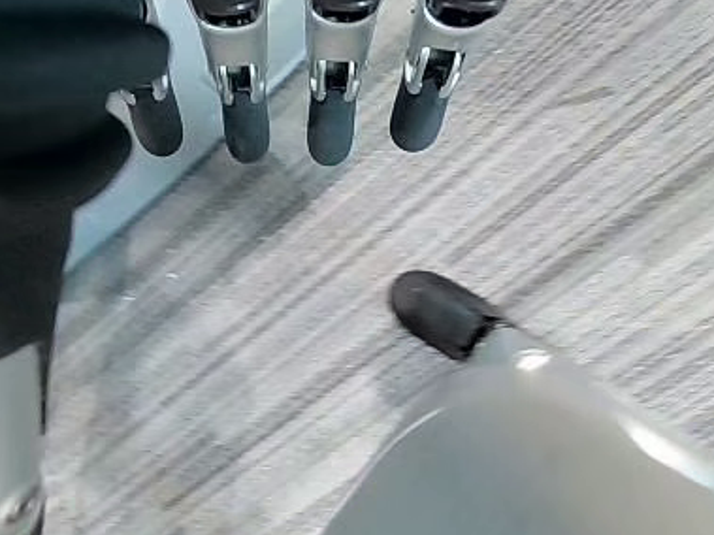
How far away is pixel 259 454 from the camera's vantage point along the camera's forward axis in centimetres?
59.7

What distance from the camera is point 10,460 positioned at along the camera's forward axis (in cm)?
6.1

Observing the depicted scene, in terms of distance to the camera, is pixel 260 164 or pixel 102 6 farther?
pixel 260 164

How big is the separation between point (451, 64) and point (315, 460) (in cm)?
50.5

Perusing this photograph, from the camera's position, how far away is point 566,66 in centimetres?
59.8

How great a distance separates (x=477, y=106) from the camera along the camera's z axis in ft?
1.993

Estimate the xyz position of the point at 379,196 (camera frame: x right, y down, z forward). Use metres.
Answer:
(0.021, -0.070, 0.611)

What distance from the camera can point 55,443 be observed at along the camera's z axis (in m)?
0.650

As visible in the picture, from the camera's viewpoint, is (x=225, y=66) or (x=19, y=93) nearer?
(x=19, y=93)

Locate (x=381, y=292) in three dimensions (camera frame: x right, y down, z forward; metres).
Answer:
(0.023, 0.026, 0.598)

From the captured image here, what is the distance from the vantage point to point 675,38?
58.6 cm

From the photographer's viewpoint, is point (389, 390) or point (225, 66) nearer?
point (225, 66)

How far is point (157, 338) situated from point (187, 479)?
0.518ft

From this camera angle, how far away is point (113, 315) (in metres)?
0.652

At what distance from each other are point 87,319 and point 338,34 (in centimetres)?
62.0

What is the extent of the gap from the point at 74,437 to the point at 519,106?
1.944 ft

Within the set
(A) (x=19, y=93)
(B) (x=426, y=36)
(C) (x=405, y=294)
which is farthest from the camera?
(C) (x=405, y=294)

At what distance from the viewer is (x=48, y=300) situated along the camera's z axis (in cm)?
6.0

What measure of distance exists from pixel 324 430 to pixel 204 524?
169 millimetres

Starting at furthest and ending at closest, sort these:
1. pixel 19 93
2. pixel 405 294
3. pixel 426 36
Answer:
1. pixel 405 294
2. pixel 426 36
3. pixel 19 93

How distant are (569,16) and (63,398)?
66.4cm

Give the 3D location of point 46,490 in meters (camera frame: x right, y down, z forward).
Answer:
(-0.364, 0.261, 0.645)

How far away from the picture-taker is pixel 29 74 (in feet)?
0.158
